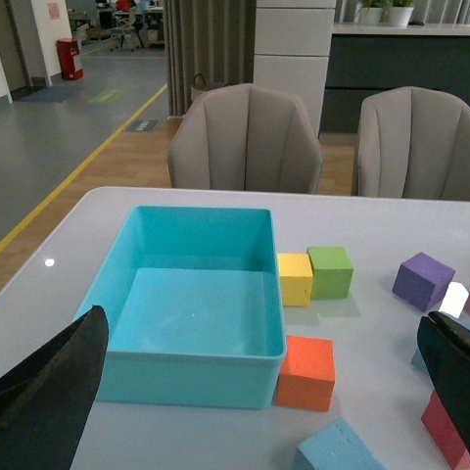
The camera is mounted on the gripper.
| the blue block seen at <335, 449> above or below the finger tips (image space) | below |
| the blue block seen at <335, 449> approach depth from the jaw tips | 13.6cm |
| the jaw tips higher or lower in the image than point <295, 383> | higher |
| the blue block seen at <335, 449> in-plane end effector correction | right: 9.4cm, then down: 27.8cm |
